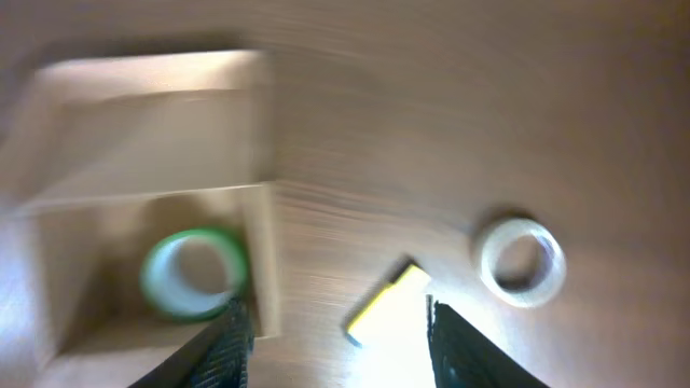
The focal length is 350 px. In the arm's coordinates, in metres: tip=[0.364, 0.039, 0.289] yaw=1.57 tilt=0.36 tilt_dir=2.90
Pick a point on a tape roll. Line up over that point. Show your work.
Tape roll: pixel (509, 231)
Going straight down, the gripper lands at: (319, 203)
Error right in the image ~ 0.225 m
Error up in the image ~ -0.034 m
Image right, in the arm's axes = (cos(yaw), sin(yaw)) = (cos(1.57), sin(1.57)) = (0.001, 1.000)
Image up, in the arm's axes = (-sin(yaw), cos(yaw)) = (-1.000, 0.001)
Move = error right * image right + error up * image up = 0.225 * (0.001, 1.000) + (-0.034) * (-1.000, 0.001) = (0.034, 0.225) m
Goal = tip + move = (0.364, 0.039) + (0.034, 0.225) = (0.398, 0.264) m
Length of the move = sqrt(0.034**2 + 0.225**2) = 0.228 m
Lined up to begin with (within 0.02 m)? 0.228 >= 0.02, so no
